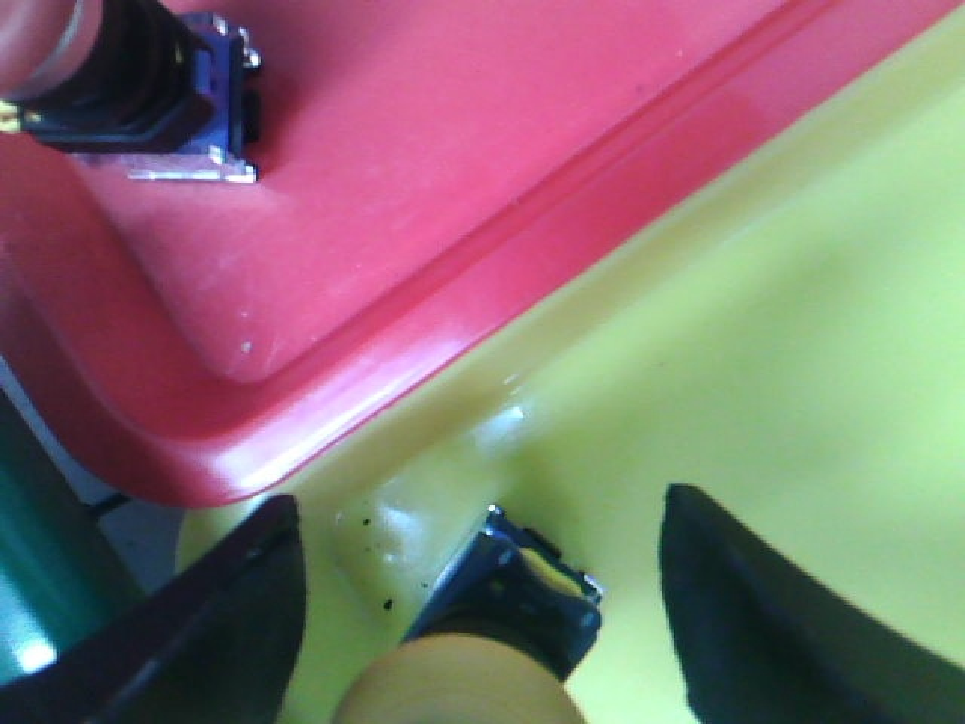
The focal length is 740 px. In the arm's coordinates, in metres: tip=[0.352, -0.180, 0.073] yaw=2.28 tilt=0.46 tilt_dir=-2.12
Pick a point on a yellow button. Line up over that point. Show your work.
Yellow button: pixel (475, 671)
Where the gripper would land: (523, 501)
Error right in the image ≈ 0.000 m
Error up in the image ≈ -0.013 m
Image right, in the arm's axes = (cos(yaw), sin(yaw)) = (cos(2.28), sin(2.28)) = (-0.651, 0.759)
Image up, in the arm's axes = (-sin(yaw), cos(yaw)) = (-0.759, -0.651)
Move = error right × image right + error up × image up = 0.000 × (-0.651, 0.759) + (-0.013) × (-0.759, -0.651) = (0.010, 0.008) m
New position = tip + move = (0.352, -0.180) + (0.010, 0.008) = (0.362, -0.172) m
Length of the move = √(0.010² + 0.008²) = 0.013 m
Lined up already (within 0.02 m)? 0.013 < 0.02, so yes
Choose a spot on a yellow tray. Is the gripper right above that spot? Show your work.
Yellow tray: pixel (754, 332)
Where the gripper would land: (523, 501)
Error right in the image ≈ 0.053 m
Error up in the image ≈ 0.036 m
Image right, in the arm's axes = (cos(yaw), sin(yaw)) = (cos(2.28), sin(2.28)) = (-0.651, 0.759)
Image up, in the arm's axes = (-sin(yaw), cos(yaw)) = (-0.759, -0.651)
Move = error right × image right + error up × image up = 0.053 × (-0.651, 0.759) + 0.036 × (-0.759, -0.651) = (-0.062, 0.017) m
New position = tip + move = (0.352, -0.180) + (-0.062, 0.017) = (0.290, -0.163) m
Length of the move = √((-0.062)² + 0.017²) = 0.064 m
Lined up (within 0.02 m)? 0.064 ≥ 0.02, so no
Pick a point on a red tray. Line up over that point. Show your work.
Red tray: pixel (453, 181)
Where the gripper would land: (523, 501)
Error right in the image ≈ -0.013 m
Error up in the image ≈ 0.073 m
Image right, in the arm's axes = (cos(yaw), sin(yaw)) = (cos(2.28), sin(2.28)) = (-0.651, 0.759)
Image up, in the arm's axes = (-sin(yaw), cos(yaw)) = (-0.759, -0.651)
Move = error right × image right + error up × image up = -0.013 × (-0.651, 0.759) + 0.073 × (-0.759, -0.651) = (-0.047, -0.057) m
New position = tip + move = (0.352, -0.180) + (-0.047, -0.057) = (0.305, -0.237) m
Length of the move = √((-0.047)² + (-0.057)²) = 0.074 m
Lined up already (within 0.02 m)? 0.074 ≥ 0.02, so no
